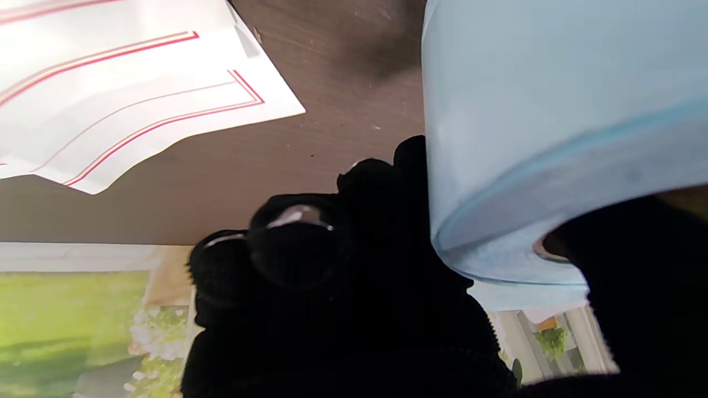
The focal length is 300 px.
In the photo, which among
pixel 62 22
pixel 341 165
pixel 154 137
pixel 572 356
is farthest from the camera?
pixel 572 356

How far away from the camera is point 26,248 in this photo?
0.35 m

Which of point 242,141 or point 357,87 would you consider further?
point 242,141

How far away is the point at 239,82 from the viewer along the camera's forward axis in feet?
0.46

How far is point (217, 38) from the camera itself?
0.12m

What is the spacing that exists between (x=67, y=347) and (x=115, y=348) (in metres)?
0.04

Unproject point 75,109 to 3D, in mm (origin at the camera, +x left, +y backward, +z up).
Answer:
(131, -136, 40)

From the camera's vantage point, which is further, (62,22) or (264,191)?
(264,191)

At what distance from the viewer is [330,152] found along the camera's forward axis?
21.6cm

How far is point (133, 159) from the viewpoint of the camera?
0.574ft

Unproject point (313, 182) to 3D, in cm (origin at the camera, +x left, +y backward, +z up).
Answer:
(4.0, -25.9, 1.2)

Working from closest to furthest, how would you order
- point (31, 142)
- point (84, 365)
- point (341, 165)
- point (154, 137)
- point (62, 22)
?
point (62, 22), point (31, 142), point (154, 137), point (341, 165), point (84, 365)

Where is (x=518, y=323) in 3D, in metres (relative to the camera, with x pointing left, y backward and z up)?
(-0.329, -0.632, -0.266)

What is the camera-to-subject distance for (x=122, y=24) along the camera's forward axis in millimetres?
105

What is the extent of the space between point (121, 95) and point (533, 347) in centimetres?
75.3

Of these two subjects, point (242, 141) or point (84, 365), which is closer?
point (242, 141)

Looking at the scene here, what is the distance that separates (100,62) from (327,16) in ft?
0.30

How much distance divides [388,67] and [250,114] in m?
0.08

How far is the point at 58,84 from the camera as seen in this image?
123mm

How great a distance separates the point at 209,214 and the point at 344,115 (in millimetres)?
207

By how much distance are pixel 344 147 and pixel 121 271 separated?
0.36 meters

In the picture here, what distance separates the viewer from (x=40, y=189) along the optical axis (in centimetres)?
22.4

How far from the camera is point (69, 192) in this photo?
0.23m
